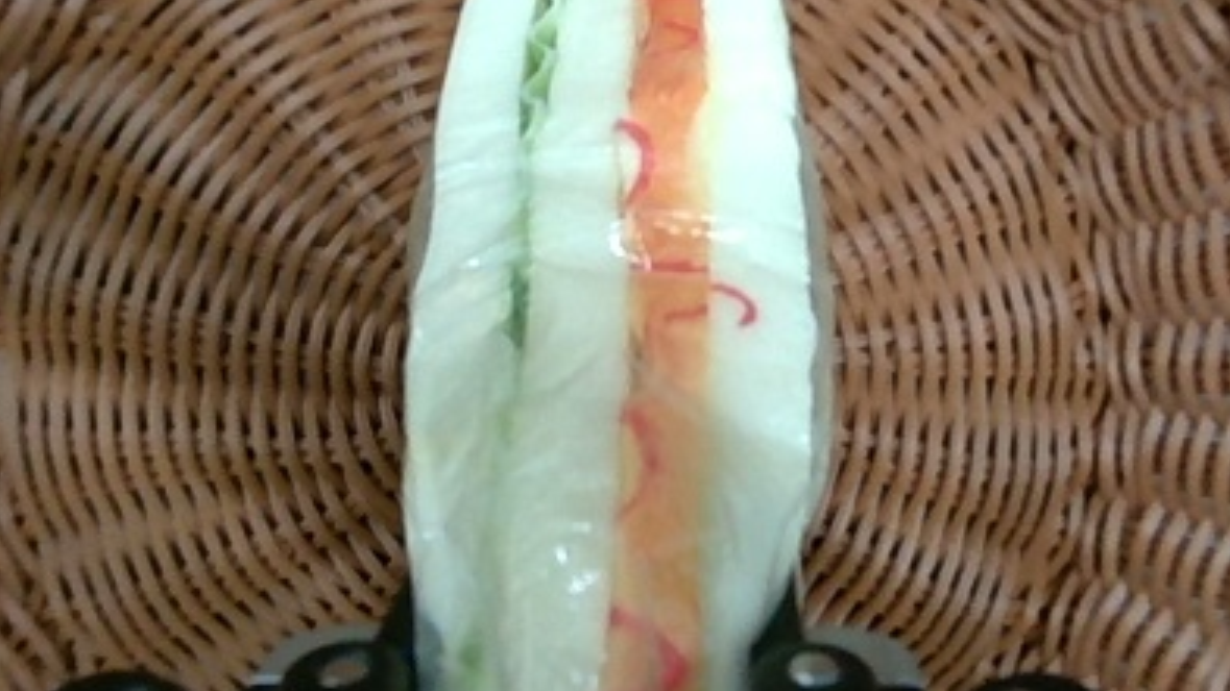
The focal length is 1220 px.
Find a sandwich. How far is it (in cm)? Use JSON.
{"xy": [621, 332], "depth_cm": 14.0}
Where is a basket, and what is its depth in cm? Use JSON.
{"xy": [73, 207], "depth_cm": 22.8}
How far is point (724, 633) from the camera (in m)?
0.128
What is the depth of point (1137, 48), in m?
0.211
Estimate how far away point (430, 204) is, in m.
0.152
